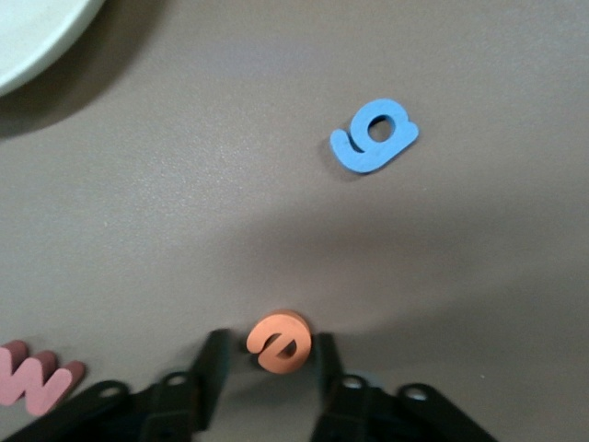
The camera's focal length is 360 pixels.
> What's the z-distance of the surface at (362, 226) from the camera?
15.4 cm
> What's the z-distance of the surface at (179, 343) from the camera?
15.8 cm
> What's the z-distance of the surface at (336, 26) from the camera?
15.0 cm
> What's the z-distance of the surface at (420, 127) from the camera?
15.1 cm
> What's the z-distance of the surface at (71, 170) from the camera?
15.5 cm
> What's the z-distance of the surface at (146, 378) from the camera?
15.8 cm
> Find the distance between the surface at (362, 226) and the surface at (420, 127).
4.9 cm
